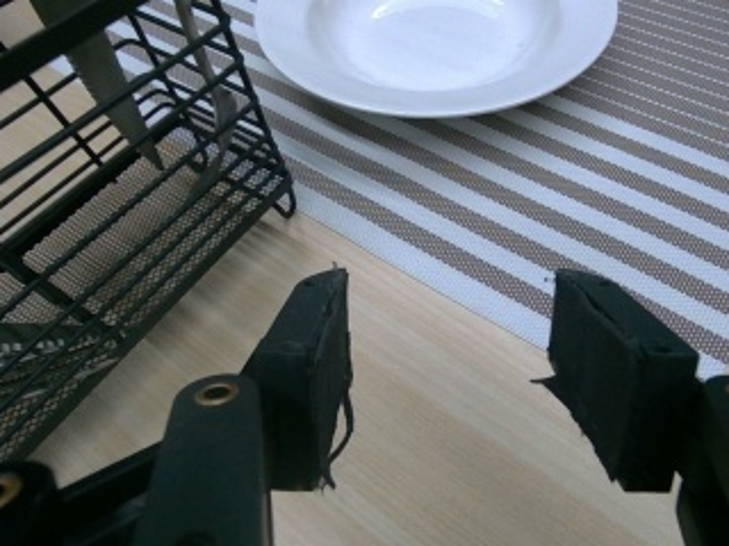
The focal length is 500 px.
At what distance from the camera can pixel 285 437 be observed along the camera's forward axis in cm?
7.4

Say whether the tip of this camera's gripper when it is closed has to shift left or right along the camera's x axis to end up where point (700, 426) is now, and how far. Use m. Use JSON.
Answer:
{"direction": "right", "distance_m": 0.027}

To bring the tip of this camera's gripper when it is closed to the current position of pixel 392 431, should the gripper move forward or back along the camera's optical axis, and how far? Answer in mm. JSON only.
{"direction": "forward", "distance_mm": 84}

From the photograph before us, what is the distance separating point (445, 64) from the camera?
296mm

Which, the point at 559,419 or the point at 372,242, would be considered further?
the point at 372,242

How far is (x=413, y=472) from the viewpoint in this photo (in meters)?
0.19

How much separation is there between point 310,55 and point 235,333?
16.1 centimetres

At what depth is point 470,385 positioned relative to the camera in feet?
0.66

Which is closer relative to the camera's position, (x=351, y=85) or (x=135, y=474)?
(x=135, y=474)

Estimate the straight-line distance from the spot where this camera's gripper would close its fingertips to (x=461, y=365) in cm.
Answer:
10.2

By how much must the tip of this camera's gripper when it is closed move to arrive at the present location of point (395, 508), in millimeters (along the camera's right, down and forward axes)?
(-7, 80, 69)

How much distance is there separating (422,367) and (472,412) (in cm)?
2.8

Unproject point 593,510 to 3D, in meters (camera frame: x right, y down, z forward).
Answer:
(0.082, 0.086, 0.171)

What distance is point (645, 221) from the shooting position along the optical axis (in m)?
0.23

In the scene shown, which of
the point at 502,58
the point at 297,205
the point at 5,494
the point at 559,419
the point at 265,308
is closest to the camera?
the point at 5,494

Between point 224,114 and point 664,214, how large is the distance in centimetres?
21.0

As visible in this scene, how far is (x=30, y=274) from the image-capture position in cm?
17.5

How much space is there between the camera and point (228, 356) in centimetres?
22.0

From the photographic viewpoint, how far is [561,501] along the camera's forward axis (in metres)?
0.17

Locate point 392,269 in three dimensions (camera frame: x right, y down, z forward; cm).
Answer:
(1.4, -0.2, 23.4)

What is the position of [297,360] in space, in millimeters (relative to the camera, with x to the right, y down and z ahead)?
(-9, 12, 71)

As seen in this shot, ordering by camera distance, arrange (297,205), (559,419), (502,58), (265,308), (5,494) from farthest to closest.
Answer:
(502,58) → (297,205) → (265,308) → (559,419) → (5,494)

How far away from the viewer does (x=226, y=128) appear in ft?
0.69

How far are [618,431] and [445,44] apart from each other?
289mm

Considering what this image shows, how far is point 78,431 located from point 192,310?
65mm

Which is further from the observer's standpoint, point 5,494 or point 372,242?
point 372,242

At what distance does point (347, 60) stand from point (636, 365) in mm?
280
